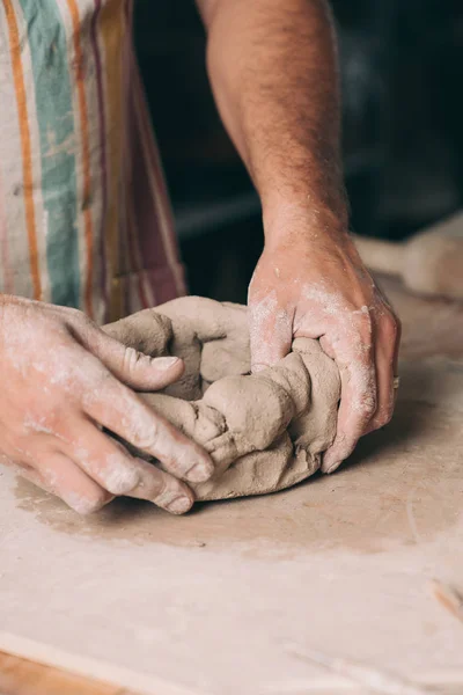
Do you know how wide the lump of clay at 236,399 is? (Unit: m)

I'd estimate 0.180 m.

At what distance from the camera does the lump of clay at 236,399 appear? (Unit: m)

Maybe 0.959 m.

